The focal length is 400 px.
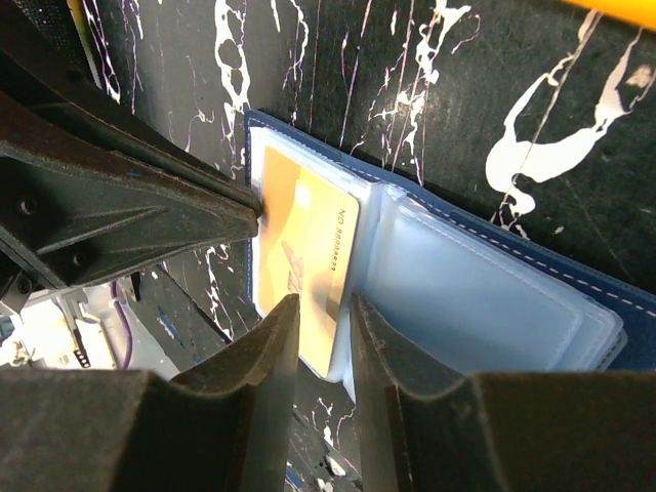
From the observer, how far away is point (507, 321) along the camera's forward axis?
0.100 meters

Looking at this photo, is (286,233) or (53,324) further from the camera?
(53,324)

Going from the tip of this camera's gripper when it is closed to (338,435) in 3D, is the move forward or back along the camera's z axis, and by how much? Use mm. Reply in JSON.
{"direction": "forward", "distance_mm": 61}

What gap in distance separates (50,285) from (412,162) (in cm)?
14.5

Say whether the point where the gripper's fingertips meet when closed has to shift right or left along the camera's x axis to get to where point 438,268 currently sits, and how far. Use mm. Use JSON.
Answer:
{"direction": "right", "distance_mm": 32}

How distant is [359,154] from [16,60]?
11.3cm

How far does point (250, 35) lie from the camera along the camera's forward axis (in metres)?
0.153

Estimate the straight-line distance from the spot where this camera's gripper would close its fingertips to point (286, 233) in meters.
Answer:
0.033

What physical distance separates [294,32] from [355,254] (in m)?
0.078

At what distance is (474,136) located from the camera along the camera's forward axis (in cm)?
10.2

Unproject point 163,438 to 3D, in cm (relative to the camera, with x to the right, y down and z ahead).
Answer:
(-1.6, 1.8, 3.8)

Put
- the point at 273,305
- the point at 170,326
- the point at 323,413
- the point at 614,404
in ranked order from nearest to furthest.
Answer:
the point at 614,404 < the point at 273,305 < the point at 323,413 < the point at 170,326

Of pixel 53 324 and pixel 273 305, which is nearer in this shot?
pixel 273 305

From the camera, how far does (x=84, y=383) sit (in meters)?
0.034

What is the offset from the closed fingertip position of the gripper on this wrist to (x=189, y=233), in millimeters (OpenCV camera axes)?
(-53, -26, 8)

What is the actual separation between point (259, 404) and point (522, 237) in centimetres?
7.5

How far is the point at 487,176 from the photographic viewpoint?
0.339ft

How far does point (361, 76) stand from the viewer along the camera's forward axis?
4.79 inches

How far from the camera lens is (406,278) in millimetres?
122

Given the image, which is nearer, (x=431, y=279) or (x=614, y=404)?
(x=614, y=404)

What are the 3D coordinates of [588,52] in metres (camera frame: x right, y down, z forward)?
(0.052, -0.039, 0.079)

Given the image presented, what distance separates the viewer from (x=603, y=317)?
8.3 centimetres

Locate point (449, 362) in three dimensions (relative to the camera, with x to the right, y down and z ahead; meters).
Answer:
(0.035, 0.033, 0.117)

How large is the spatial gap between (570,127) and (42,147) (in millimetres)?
143

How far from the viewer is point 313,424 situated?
0.229 m

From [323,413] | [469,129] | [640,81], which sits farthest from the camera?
[323,413]
